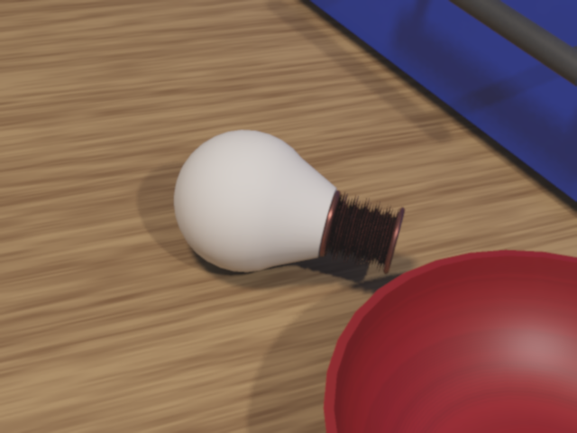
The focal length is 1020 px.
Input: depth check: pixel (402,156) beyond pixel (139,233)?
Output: Yes.
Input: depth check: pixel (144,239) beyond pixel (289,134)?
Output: No.
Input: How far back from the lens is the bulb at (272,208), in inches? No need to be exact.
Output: 14 inches.
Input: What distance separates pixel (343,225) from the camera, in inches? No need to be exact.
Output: 14 inches.
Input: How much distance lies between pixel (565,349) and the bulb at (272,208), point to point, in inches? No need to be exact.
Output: 4 inches.
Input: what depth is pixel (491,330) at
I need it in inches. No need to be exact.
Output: 14 inches.
